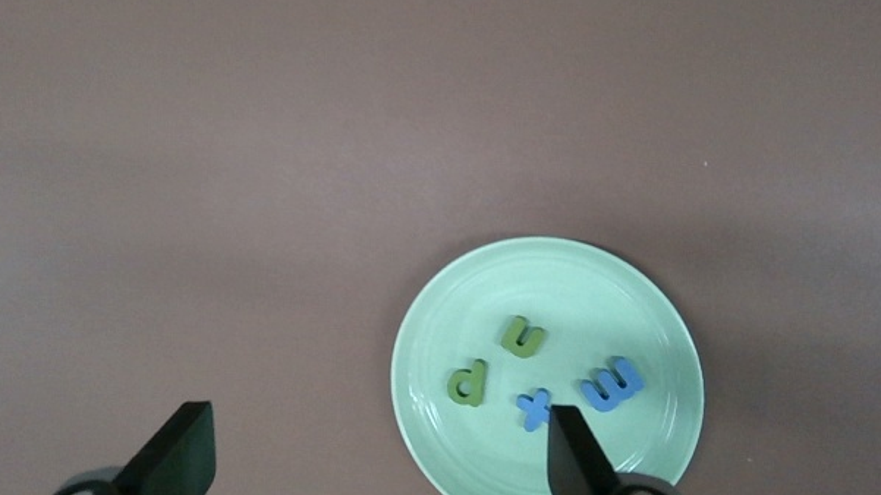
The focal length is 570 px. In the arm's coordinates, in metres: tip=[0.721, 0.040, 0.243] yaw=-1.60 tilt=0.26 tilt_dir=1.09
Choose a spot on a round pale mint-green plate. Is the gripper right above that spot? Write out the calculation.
Round pale mint-green plate: at (603, 314)
Going straight down, the gripper lands at: (482, 317)
Offset right in the image ≈ 0.081 m
Offset up in the image ≈ 0.003 m
Image right, in the arm's axes = (cos(yaw), sin(yaw)) = (cos(-1.60), sin(-1.60)) = (-0.029, -1.000)
Image up, in the arm's axes = (-sin(yaw), cos(yaw)) = (1.000, -0.029)
Move = offset right × image right + offset up × image up = 0.081 × (-0.029, -1.000) + 0.003 × (1.000, -0.029) = (0.001, -0.081) m
Target = tip + move = (0.721, 0.040) + (0.001, -0.081) = (0.722, -0.041) m
Length of the move = √(0.001² + (-0.081)²) = 0.081 m
Lined up (within 0.02 m)? 0.081 ≥ 0.02, so no
